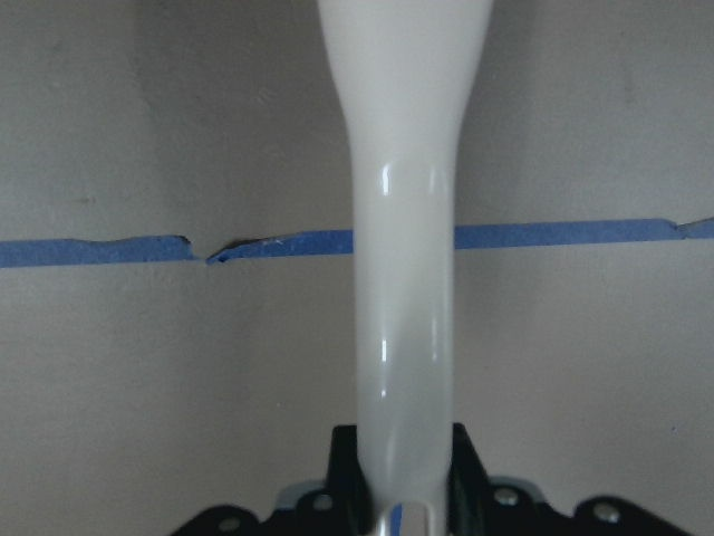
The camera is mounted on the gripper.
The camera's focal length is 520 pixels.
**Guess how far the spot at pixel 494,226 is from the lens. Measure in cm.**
19.8 cm from the camera.

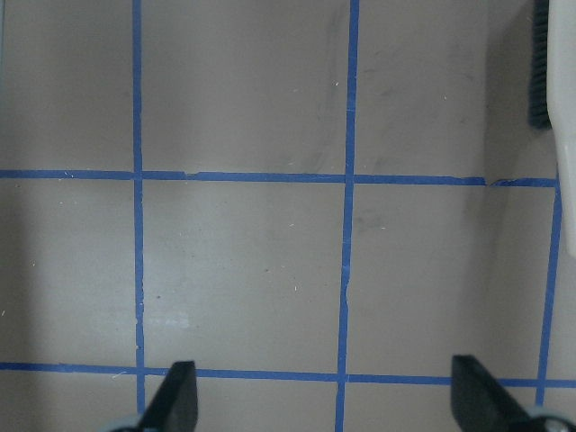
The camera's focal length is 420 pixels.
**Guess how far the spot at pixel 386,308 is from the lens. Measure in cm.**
49.2 cm from the camera.

